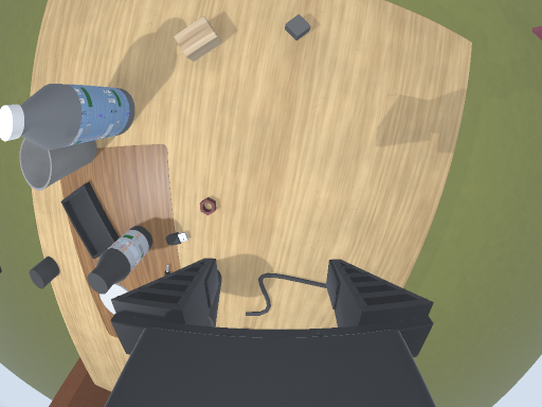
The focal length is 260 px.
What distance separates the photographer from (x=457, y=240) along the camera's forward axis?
3.788 ft

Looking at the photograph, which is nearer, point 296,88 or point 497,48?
point 296,88

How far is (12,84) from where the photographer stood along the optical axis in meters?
0.896

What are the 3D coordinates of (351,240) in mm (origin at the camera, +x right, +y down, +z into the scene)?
(113, 51, 348)

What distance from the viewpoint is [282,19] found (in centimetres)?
25.6

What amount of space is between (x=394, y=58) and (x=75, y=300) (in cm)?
70.7

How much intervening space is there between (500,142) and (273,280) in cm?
141.9

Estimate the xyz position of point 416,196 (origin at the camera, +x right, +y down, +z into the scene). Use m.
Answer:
(0.204, -0.010, 0.324)

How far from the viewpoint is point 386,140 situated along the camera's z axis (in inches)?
11.86

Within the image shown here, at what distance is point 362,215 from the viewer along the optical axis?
0.335 m

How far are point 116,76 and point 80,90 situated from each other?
10.5cm

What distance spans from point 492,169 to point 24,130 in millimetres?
1647

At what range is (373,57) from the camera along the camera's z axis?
0.267 m

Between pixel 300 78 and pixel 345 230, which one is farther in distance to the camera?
pixel 345 230

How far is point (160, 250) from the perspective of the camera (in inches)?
14.22

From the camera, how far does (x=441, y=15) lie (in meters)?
0.789

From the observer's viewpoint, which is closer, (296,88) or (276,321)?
(296,88)

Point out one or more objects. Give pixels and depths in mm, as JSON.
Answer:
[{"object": "block", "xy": [198, 39], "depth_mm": 239}, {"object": "cube", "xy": [297, 27], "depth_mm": 242}, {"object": "bottle", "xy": [120, 259], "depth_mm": 273}, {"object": "cup", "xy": [58, 162], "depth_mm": 227}, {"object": "nut", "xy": [206, 210], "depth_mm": 333}, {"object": "USB stick", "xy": [176, 239], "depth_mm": 342}]
